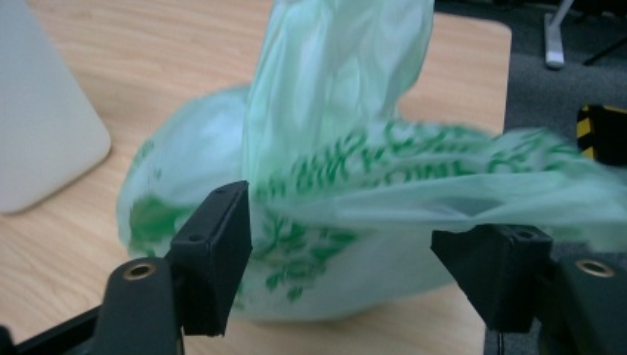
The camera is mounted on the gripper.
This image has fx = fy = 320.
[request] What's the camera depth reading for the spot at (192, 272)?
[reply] Approximately 6.7 centimetres.
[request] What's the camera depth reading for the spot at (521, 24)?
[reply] Approximately 172.6 centimetres.
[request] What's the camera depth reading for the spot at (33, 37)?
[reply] Approximately 20.7 centimetres.
